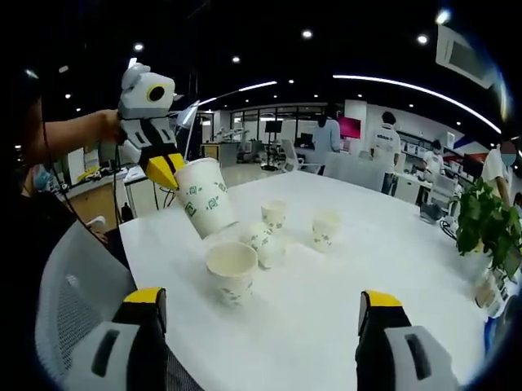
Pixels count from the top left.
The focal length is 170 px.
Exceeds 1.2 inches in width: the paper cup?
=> Yes
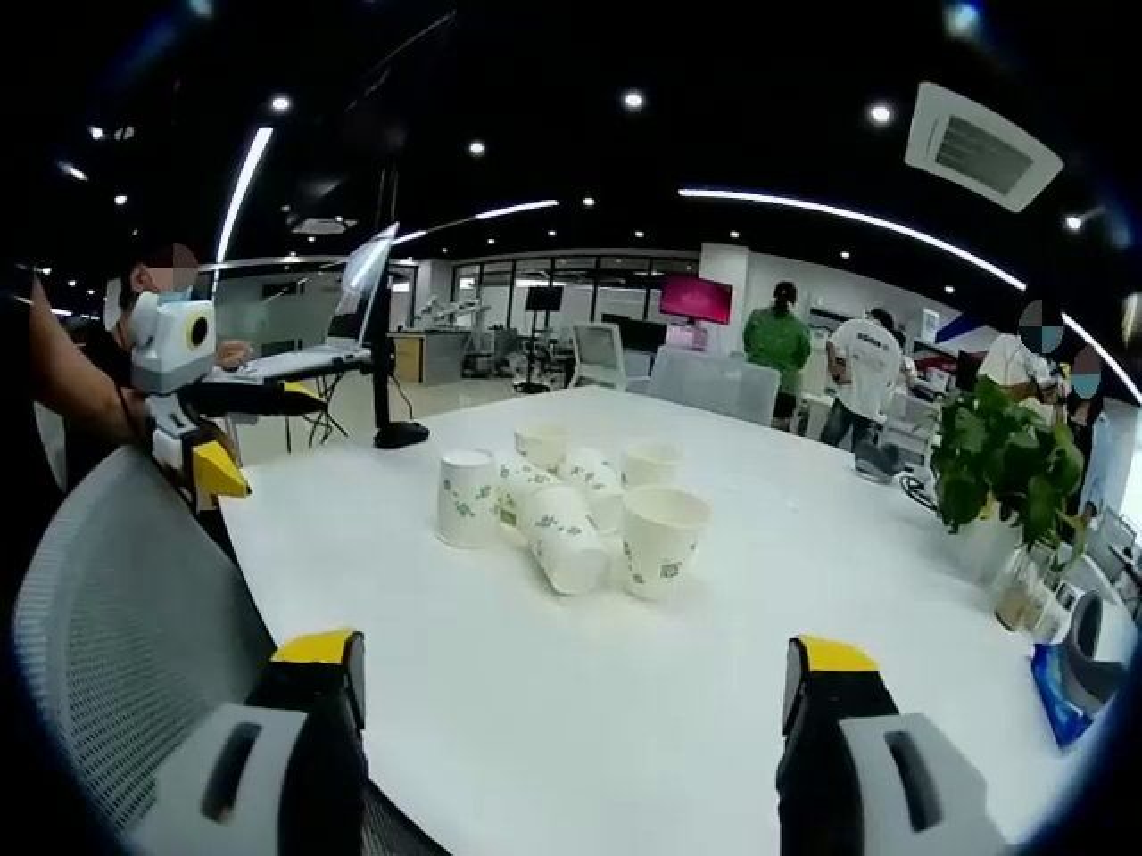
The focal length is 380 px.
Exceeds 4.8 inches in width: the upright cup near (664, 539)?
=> No
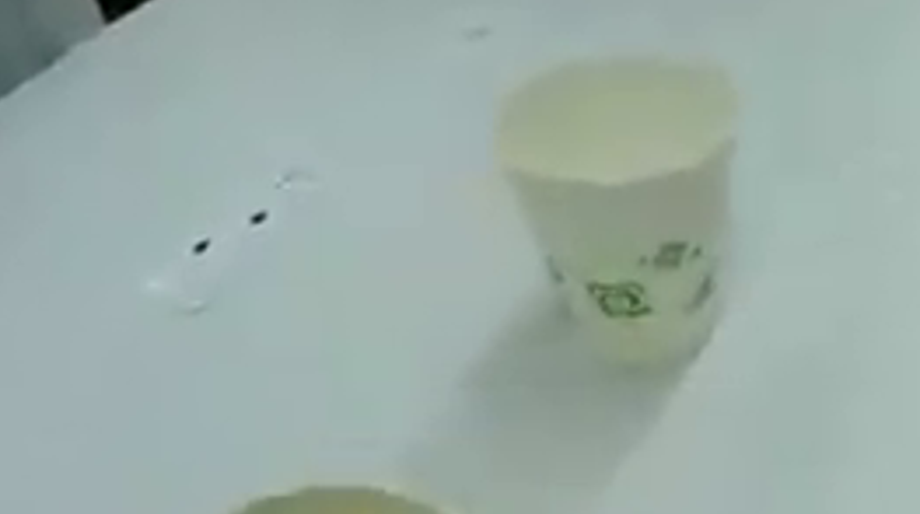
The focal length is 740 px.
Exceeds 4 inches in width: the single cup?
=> No
